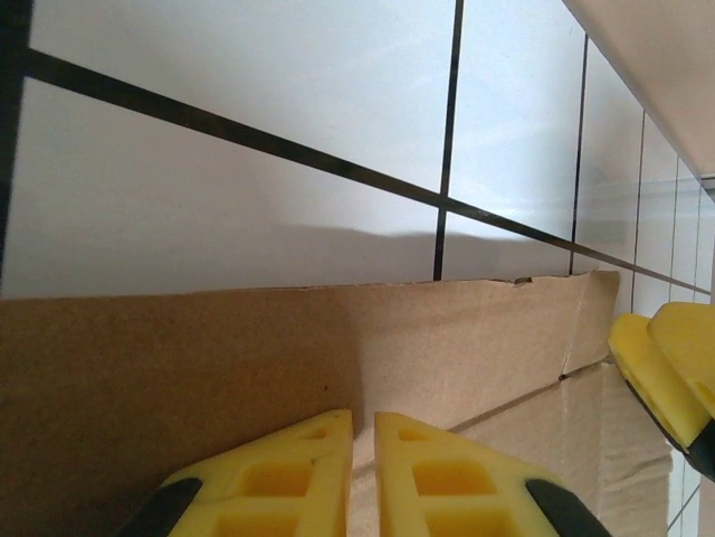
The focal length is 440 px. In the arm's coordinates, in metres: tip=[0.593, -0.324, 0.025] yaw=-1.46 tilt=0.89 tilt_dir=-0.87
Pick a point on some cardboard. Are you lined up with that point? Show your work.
Cardboard: pixel (125, 391)
Spot straight below the gripper: (332, 421)
Offset right in the image ≈ -0.044 m
Offset up in the image ≈ 0.017 m
Image right, in the arm's axes = (cos(yaw), sin(yaw)) = (cos(-1.46), sin(-1.46)) = (0.111, -0.994)
Image up, in the arm's axes = (-sin(yaw), cos(yaw)) = (0.994, 0.111)
Move = offset right × image right + offset up × image up = -0.044 × (0.111, -0.994) + 0.017 × (0.994, 0.111) = (0.012, 0.046) m
Target = tip + move = (0.593, -0.324) + (0.012, 0.046) = (0.605, -0.278) m
Length of the move = √(0.012² + 0.046²) = 0.048 m
Lined up (within 0.02 m)? 0.048 ≥ 0.02, so no
